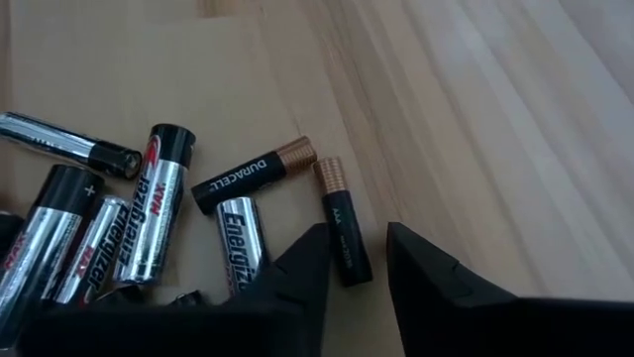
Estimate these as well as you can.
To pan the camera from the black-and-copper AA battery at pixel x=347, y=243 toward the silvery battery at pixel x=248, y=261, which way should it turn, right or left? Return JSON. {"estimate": "left"}
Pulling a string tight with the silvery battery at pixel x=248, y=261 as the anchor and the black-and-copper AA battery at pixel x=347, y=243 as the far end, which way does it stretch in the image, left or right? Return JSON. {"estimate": "right"}
